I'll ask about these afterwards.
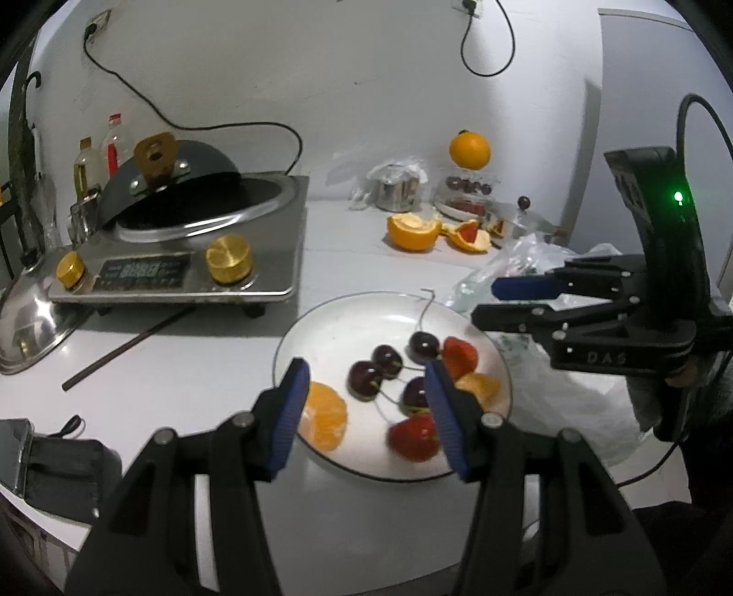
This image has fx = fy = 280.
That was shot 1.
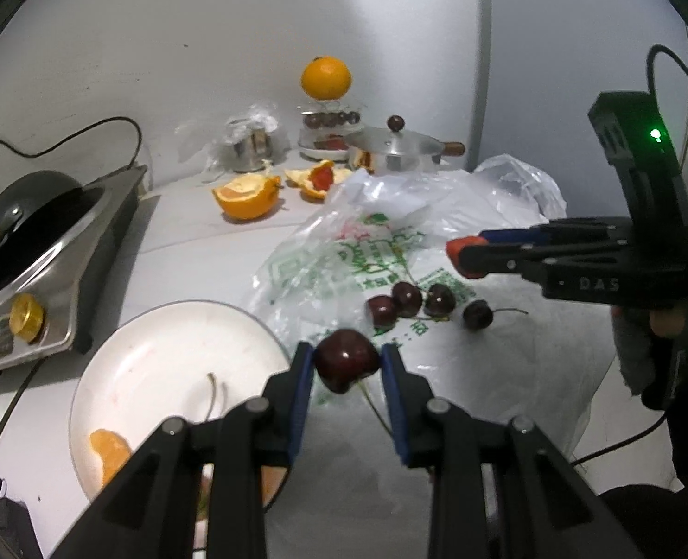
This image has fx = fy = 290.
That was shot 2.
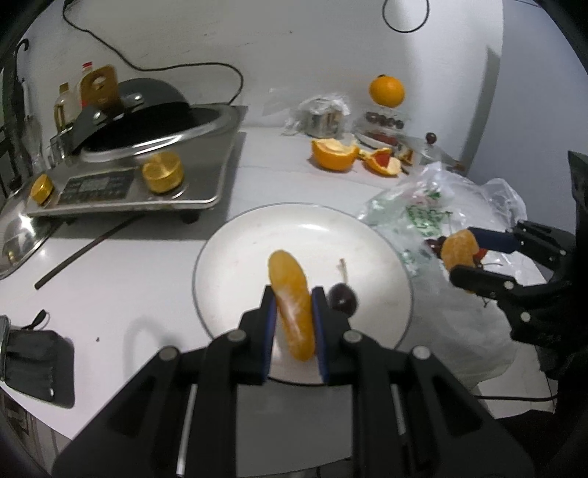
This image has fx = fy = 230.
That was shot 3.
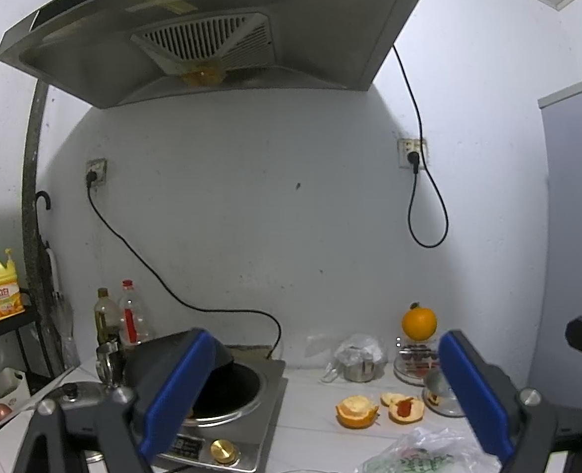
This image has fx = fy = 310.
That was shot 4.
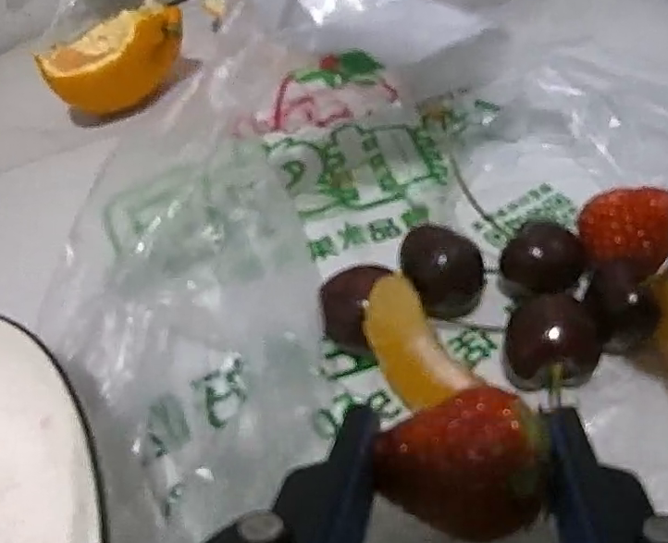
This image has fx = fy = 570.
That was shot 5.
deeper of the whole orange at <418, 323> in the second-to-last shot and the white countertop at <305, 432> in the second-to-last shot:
the whole orange
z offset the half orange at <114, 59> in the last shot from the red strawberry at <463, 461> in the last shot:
18.4 cm
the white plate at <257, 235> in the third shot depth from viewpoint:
23.1 cm
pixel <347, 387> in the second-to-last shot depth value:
72.9 cm
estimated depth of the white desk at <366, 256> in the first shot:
41.7 cm
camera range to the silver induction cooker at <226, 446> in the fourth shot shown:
39.4 cm
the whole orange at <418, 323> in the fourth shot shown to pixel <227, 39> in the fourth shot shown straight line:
82.4 cm
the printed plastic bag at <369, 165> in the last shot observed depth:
23.3 cm
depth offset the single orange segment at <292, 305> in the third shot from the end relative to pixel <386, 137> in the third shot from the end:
-41.5 cm
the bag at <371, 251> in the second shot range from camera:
29.3 cm
